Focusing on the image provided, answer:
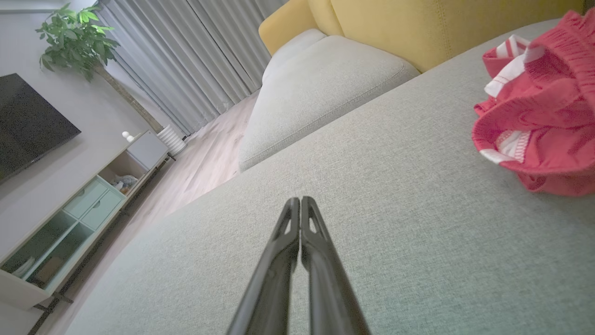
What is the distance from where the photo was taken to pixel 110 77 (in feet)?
9.241

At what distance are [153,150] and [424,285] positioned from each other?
3206mm

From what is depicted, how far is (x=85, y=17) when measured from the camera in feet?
8.047

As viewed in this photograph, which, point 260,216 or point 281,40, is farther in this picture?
point 281,40

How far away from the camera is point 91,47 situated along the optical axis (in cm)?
252.5

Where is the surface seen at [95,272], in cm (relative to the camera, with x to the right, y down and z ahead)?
(-157.0, 66.7, 171.4)

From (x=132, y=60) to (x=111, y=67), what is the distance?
0.300m

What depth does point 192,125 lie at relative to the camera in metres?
3.873

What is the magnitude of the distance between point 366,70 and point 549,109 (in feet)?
1.737

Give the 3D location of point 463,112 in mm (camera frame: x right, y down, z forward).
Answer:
(186, -83, 253)

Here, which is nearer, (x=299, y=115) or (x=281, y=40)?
(x=299, y=115)

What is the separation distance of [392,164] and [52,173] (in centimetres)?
293.4

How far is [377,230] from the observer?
20.8 cm

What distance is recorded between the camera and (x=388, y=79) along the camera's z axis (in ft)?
1.805

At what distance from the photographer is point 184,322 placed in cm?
25.9

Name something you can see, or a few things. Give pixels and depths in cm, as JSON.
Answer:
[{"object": "plant", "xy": [74, 40], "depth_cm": 238.9}, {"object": "TV stand", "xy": [70, 204], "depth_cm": 175.3}]

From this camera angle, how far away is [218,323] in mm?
234
